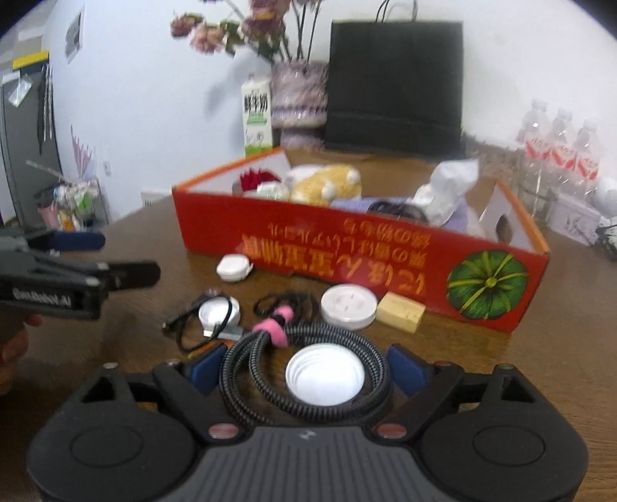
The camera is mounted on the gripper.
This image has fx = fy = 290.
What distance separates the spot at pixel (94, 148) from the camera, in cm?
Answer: 120.9 cm.
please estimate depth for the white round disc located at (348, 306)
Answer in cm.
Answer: 20.4 cm.
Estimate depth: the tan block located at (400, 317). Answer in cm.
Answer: 19.0 cm.
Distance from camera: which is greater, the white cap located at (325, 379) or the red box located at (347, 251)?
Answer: The red box.
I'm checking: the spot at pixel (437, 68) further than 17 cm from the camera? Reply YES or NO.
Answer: YES.
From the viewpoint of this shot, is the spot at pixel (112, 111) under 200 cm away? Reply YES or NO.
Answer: YES.
